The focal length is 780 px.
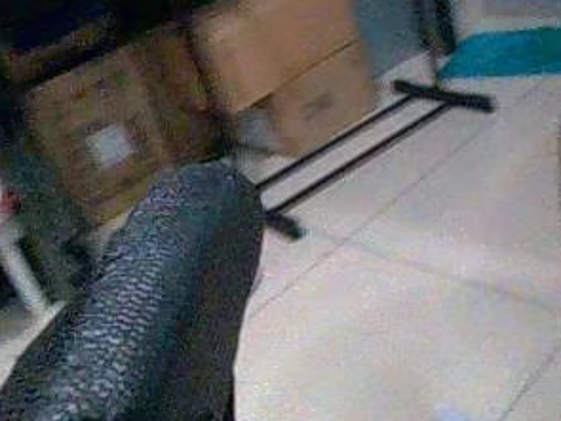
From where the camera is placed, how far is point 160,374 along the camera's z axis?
0.225ft

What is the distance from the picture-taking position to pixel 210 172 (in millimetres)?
103

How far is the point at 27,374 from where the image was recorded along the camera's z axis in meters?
0.067

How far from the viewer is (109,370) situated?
6.5 cm

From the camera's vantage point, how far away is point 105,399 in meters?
0.064

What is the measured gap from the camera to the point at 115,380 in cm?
6.5

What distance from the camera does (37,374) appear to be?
65mm

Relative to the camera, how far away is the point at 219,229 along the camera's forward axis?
7.8cm

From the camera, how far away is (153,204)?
8.3cm
